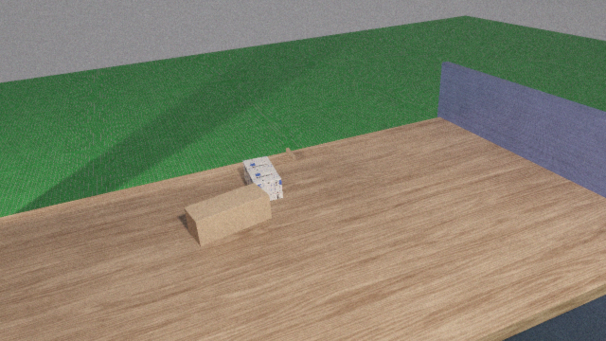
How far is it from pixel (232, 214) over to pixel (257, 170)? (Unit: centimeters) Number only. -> 17
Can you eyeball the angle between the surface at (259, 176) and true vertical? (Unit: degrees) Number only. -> 90
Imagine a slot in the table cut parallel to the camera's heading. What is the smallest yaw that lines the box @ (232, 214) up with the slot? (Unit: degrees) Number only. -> 58
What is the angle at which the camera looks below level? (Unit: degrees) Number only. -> 28
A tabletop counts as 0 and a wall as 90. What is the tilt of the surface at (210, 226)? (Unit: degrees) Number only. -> 90
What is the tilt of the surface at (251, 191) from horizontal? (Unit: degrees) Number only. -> 0
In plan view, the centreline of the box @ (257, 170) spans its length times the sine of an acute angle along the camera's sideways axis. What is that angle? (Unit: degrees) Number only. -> 17
